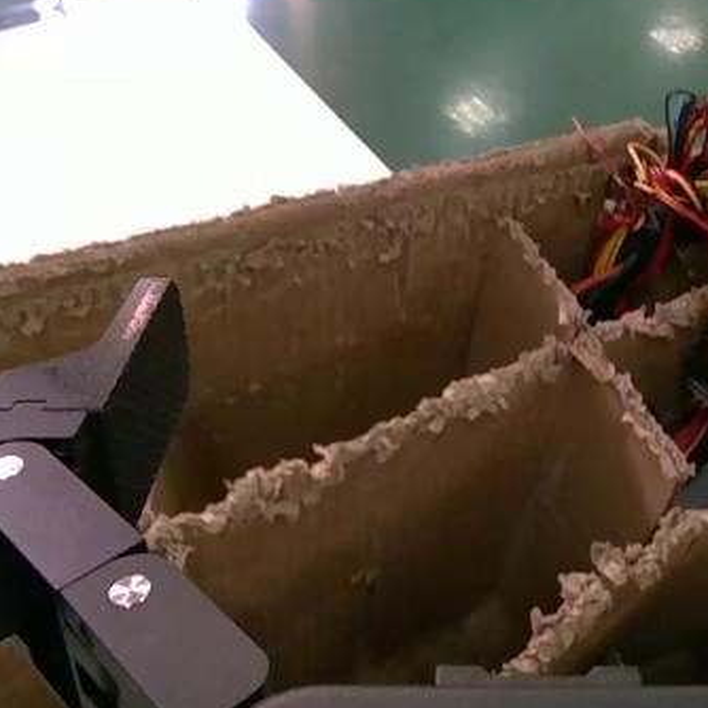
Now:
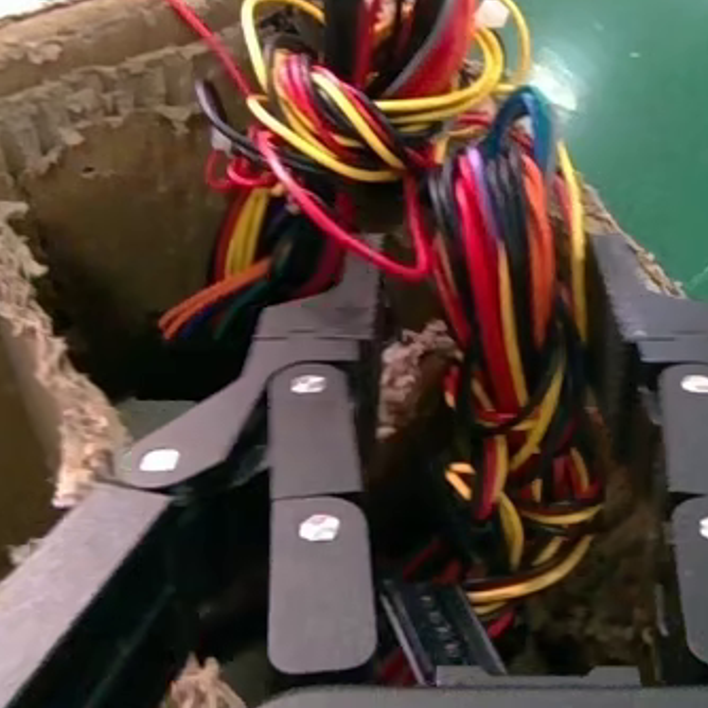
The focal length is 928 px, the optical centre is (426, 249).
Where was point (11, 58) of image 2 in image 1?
[527, 162]
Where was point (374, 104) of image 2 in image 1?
[693, 182]
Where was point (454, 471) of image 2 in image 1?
out of view
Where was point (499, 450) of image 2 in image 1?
out of view
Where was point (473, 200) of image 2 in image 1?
out of view
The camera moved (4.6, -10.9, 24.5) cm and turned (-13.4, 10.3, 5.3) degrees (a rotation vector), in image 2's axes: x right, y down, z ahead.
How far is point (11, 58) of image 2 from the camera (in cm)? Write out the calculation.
Match in image 1: (527, 162)
Lens distortion: small
Without the rotation = (527, 162) rotated by (13.4, -10.3, -5.3) degrees = (341, -68)
Shift in x = 341 - 11 = 330 px
Pixels from centre = 341 - 426 = -85 px
Depth = (focal length · move right - pixels from centre · move ahead) / shift = (928 · 4.6 - (-85) · 24.5) / 330 = (4268.8 - (-2082.5)) / 330 = 6351.3 / 330 = 19.2 cm
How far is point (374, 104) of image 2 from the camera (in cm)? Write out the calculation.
Match in image 1: (693, 182)
Lens distortion: small
Without the rotation = (693, 182) rotated by (13.4, -10.3, -5.3) degrees = (510, -56)
Shift in y = -56 - 104 = -160 px
Pixels from centre = -56 - 249 = -305 px
Depth = (focal length · move down - pixels from centre · move ahead) / shift = (928 · (-10.9) - (-305) · 24.5) / (-160) = (-10115.2 - (-7472.5)) / (-160) = -2642.7 / (-160) = 16.5 cm
